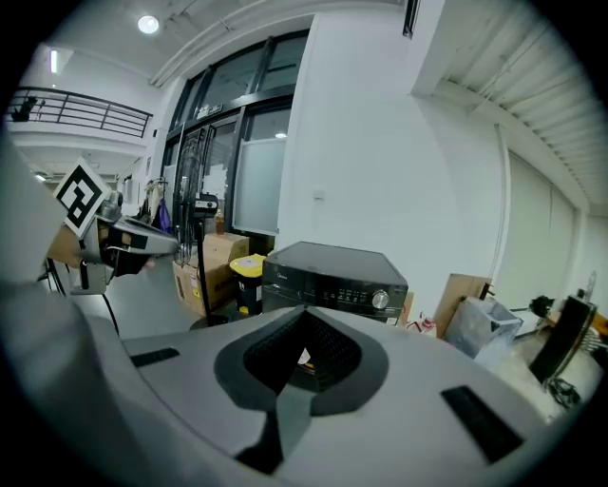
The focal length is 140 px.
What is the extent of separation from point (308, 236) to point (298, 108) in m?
1.30

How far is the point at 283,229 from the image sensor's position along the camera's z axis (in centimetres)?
136.8

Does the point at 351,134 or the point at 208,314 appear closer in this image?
the point at 208,314

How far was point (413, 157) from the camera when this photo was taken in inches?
37.86

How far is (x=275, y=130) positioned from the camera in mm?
1704

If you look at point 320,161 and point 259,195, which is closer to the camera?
point 320,161

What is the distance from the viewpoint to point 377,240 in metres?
1.16

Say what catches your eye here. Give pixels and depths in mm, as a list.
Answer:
- silver knob [382,300]: 454 mm

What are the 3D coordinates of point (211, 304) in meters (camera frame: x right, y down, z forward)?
(-0.930, 0.651, 1.190)

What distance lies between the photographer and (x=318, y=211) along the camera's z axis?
127.1 cm

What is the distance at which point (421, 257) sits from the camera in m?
1.06

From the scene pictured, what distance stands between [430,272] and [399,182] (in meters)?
0.86

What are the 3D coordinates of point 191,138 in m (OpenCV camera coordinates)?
(-2.314, -2.020, 2.082)

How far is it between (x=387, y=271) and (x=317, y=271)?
0.32 meters

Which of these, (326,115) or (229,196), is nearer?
(326,115)

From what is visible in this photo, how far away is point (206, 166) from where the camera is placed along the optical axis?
201.6 cm

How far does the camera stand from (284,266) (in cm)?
56.8

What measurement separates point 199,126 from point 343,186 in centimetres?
307.1
